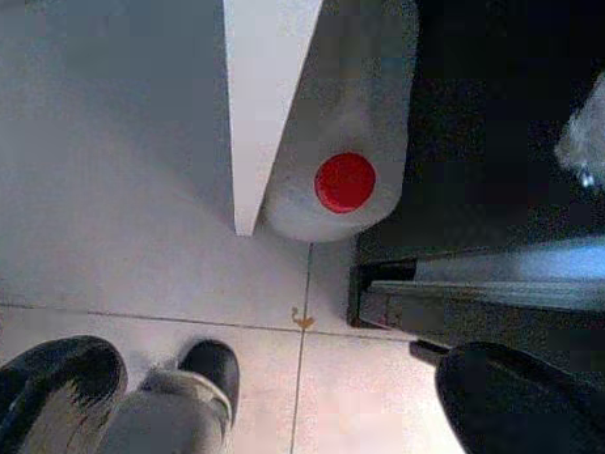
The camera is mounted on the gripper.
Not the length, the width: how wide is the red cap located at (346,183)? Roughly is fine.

5 cm

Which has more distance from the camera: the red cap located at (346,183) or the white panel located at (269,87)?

the red cap

